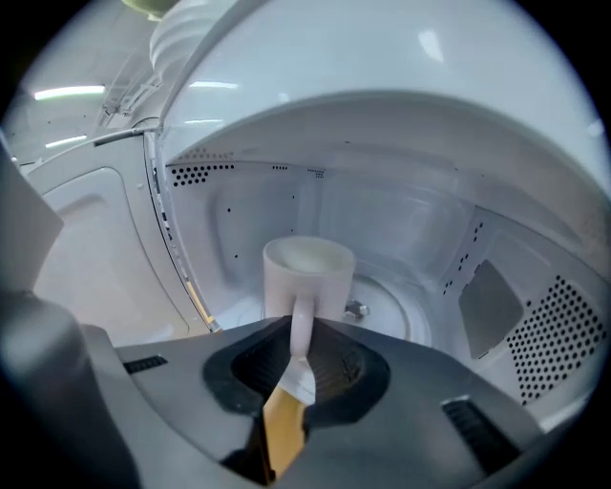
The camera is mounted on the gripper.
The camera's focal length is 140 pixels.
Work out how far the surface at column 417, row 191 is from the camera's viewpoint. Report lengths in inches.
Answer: around 8 in
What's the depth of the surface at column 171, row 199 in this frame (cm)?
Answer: around 9 cm
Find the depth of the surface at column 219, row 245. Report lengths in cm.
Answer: around 14 cm
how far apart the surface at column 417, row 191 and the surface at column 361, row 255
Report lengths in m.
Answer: around 0.17 m
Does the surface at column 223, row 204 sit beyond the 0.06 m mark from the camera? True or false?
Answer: true
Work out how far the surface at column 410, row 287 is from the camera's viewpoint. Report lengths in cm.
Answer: around 23 cm
